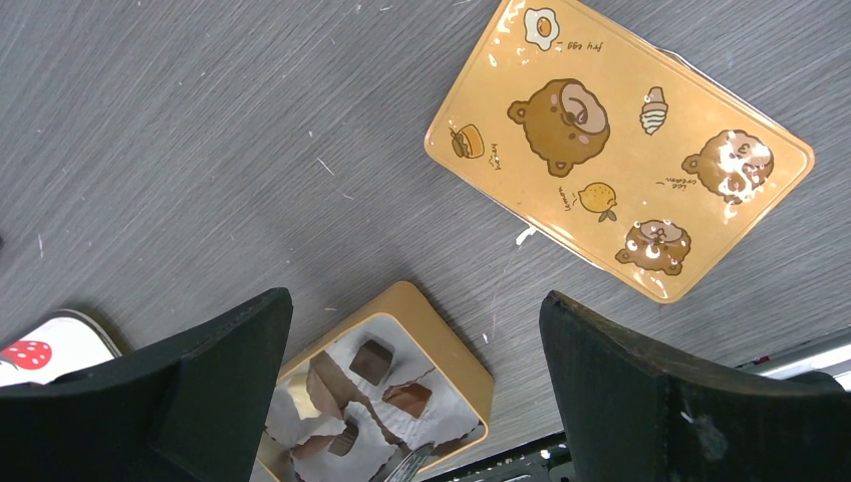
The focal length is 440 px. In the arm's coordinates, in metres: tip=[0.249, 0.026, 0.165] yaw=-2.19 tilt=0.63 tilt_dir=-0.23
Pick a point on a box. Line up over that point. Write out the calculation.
Box: pixel (399, 306)
Going straight down, the gripper lands at: (475, 207)
Gap right in the picture ≈ -0.043 m
Gap up in the picture ≈ -0.064 m
Picture right, in the arm's axes = (cos(yaw), sin(yaw)) = (cos(-2.19), sin(-2.19)) = (-0.580, -0.814)
Picture up, in the arm's axes = (-sin(yaw), cos(yaw)) = (0.814, -0.580)
Move = gap right · picture right + gap up · picture up = -0.043 · (-0.580, -0.814) + (-0.064) · (0.814, -0.580) = (-0.027, 0.072) m
Goal = tip + move = (0.249, 0.026) + (-0.027, 0.072) = (0.222, 0.098) m
Distance to move = √((-0.027)² + 0.072²) = 0.077 m
Already lined up (within 0.02 m)? 0.077 ≥ 0.02, so no
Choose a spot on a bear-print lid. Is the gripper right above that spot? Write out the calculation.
Bear-print lid: pixel (586, 128)
Going straight down, the gripper lands at: (475, 207)
Gap right in the picture ≈ 0.064 m
Gap up in the picture ≈ 0.053 m
Picture right, in the arm's axes = (cos(yaw), sin(yaw)) = (cos(-2.19), sin(-2.19)) = (-0.580, -0.814)
Picture up, in the arm's axes = (-sin(yaw), cos(yaw)) = (0.814, -0.580)
Move = gap right · picture right + gap up · picture up = 0.064 · (-0.580, -0.814) + 0.053 · (0.814, -0.580) = (0.006, -0.083) m
Goal = tip + move = (0.249, 0.026) + (0.006, -0.083) = (0.255, -0.057) m
Distance to move = √(0.006² + (-0.083)²) = 0.083 m
Lined up (within 0.02 m)? 0.083 ≥ 0.02, so no
